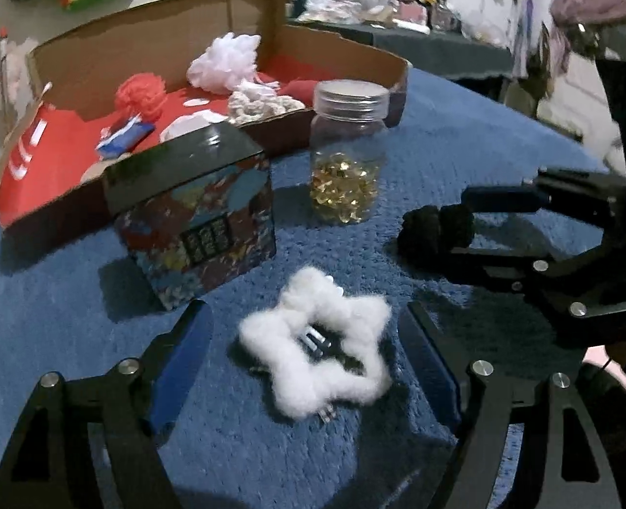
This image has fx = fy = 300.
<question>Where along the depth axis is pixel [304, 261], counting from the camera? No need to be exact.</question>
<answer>159 millimeters</answer>
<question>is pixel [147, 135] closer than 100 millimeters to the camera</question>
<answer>no</answer>
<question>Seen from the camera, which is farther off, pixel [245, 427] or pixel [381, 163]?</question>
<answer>pixel [381, 163]</answer>
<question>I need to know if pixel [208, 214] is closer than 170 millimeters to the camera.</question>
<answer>yes</answer>
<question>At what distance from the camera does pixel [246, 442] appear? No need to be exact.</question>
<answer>97 millimeters</answer>
